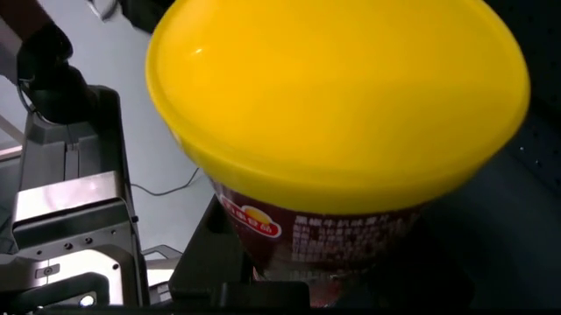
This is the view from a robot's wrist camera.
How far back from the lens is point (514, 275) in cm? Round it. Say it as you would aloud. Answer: Twenty-six centimetres
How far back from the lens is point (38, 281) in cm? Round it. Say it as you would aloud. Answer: Thirty-seven centimetres
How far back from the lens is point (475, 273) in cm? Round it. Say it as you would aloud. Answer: Twenty-seven centimetres
